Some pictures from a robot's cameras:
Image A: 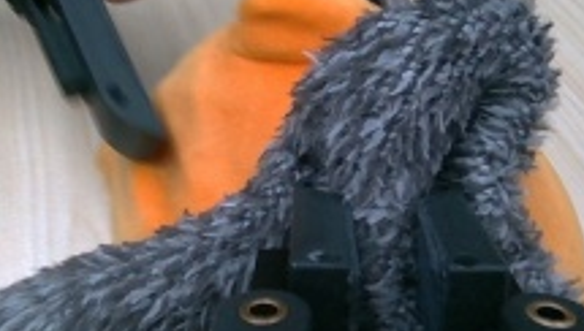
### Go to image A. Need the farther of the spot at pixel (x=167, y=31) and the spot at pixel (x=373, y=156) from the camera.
the spot at pixel (x=167, y=31)

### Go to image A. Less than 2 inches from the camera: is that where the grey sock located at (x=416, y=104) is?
no

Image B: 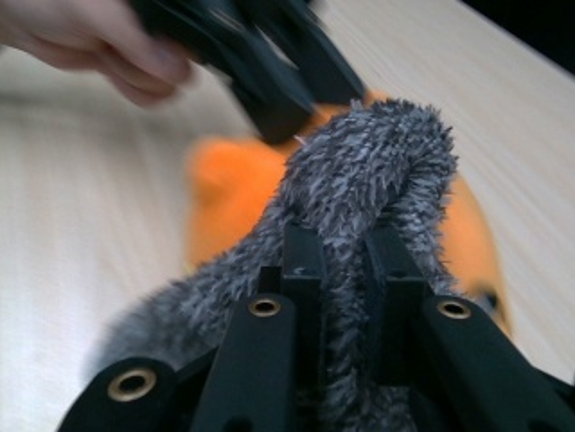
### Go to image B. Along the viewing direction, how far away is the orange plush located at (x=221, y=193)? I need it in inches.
4.8 inches

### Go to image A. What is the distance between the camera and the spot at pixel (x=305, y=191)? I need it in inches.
3.5 inches

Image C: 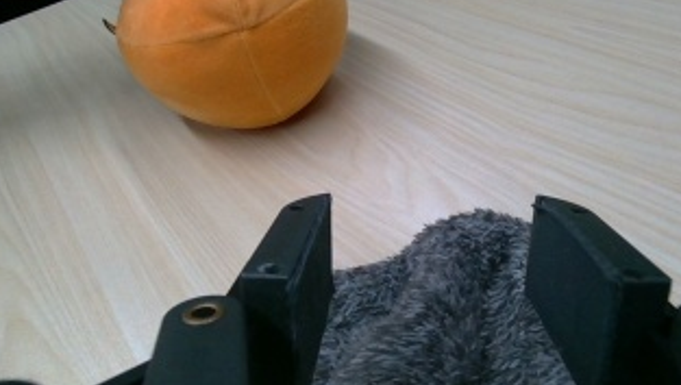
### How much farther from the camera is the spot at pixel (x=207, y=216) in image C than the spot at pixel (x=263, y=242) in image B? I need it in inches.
6.1 inches

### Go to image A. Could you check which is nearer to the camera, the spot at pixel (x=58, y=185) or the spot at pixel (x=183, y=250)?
the spot at pixel (x=183, y=250)

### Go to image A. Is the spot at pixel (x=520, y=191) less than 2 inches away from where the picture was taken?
no

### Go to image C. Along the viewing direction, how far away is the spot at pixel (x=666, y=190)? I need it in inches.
7.6 inches

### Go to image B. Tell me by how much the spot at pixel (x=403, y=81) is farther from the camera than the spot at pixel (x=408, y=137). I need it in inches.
11.2 inches

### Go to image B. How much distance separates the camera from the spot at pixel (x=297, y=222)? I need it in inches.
3.6 inches

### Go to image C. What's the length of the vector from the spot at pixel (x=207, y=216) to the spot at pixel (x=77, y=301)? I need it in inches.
2.7 inches

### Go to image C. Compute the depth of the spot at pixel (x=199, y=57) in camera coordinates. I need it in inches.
9.2 inches

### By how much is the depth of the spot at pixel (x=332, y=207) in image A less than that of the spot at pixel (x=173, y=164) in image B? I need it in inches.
7.0 inches

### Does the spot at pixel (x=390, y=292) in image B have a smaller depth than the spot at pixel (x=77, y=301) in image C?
yes

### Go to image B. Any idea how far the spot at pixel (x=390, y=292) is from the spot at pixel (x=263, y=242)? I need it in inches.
1.4 inches

